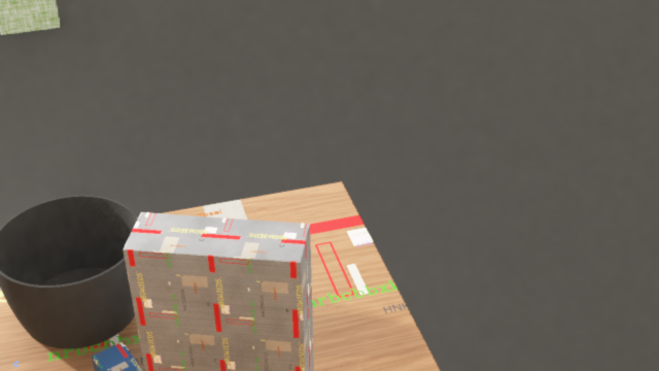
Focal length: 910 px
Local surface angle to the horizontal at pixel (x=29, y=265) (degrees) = 79
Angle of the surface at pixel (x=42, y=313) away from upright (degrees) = 5
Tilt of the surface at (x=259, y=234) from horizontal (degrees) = 0
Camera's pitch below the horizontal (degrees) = 35
